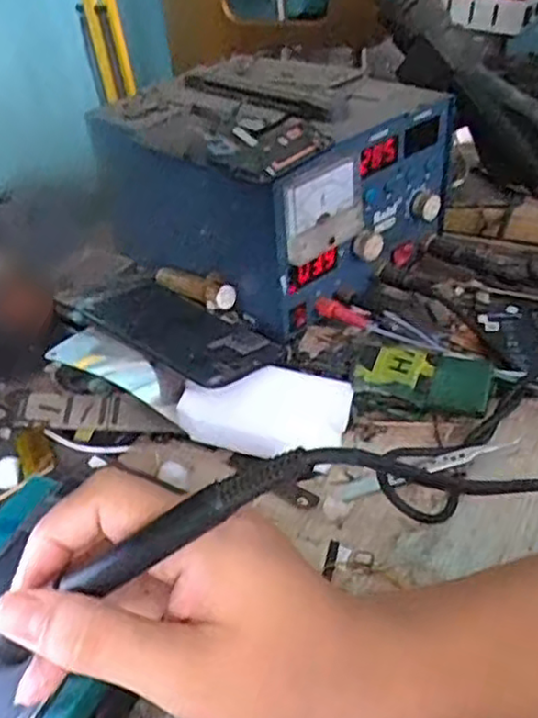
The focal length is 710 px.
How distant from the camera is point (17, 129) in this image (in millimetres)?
921

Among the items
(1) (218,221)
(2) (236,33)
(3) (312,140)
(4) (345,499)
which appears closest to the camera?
(4) (345,499)

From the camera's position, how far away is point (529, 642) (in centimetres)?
28.0

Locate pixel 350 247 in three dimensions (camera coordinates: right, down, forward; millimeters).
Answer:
(59, -81, 524)

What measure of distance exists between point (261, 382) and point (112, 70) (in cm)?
42.4

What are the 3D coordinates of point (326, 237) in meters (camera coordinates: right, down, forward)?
(0.039, -0.083, 0.490)

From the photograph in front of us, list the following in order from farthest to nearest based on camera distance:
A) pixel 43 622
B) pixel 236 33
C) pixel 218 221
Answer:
pixel 236 33, pixel 218 221, pixel 43 622

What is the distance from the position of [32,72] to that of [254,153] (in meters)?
0.563

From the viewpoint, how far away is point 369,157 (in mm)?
499

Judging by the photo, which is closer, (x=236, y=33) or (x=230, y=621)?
(x=230, y=621)

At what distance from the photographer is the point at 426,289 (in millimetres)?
542

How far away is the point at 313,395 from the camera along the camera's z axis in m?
0.441

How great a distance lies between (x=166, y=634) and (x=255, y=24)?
66.8 cm

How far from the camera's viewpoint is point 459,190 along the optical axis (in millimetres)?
671

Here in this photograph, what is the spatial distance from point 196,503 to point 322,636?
66mm

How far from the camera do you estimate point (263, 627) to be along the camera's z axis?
0.235m

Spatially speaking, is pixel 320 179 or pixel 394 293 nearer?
pixel 320 179

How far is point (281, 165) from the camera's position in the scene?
0.433m

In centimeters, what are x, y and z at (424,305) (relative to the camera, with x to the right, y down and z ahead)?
(11.5, -4.0, 53.5)

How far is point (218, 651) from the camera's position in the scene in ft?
0.759

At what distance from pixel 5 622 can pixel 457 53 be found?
1.018 m

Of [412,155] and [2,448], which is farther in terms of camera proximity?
[412,155]

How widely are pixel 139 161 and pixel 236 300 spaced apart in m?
0.126
